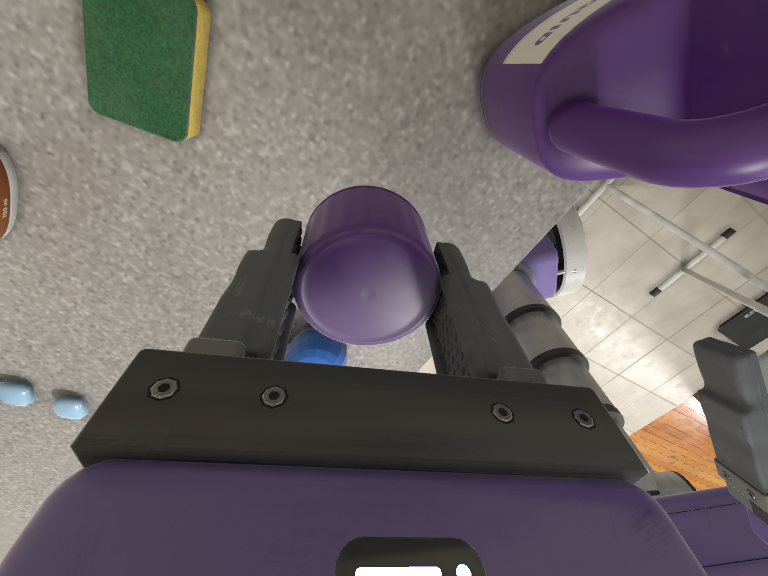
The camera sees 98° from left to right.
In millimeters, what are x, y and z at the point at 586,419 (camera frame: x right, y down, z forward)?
(41, 27, 68)

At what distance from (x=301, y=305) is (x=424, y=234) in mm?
56

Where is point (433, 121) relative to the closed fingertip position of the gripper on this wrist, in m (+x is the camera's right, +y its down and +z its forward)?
(0.051, -0.130, 0.136)

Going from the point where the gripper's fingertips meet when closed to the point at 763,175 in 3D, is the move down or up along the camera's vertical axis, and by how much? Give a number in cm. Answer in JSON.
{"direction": "up", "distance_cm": 2.2}

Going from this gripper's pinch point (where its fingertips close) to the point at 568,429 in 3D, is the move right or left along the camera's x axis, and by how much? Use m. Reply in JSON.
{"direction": "right", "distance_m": 0.044}

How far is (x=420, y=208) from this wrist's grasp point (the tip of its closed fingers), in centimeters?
19.5

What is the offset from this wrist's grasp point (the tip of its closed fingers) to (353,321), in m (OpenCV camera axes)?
(-0.004, 0.027, -0.017)

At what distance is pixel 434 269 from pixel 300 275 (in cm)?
4.9

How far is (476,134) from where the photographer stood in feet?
0.972

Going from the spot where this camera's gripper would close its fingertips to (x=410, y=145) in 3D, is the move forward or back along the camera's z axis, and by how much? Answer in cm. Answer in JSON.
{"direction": "forward", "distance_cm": 14.6}

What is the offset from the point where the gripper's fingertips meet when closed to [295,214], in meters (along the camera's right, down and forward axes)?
(-0.078, -0.058, 0.175)

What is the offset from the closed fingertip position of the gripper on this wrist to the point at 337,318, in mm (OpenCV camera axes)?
(-11, 26, -18)

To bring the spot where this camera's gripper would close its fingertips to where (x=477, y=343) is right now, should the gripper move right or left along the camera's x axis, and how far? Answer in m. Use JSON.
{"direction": "right", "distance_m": 0.035}

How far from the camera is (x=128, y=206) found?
315 millimetres

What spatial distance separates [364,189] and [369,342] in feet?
0.210

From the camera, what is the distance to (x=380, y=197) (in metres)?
0.134

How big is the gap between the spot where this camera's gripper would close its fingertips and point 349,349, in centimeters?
29.5

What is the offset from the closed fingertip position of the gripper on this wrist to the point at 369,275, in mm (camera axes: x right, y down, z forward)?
(3, 9, -30)

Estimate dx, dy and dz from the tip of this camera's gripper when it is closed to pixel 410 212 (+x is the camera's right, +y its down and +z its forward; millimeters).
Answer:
(19, -18, -15)

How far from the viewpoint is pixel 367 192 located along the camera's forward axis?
0.137 metres
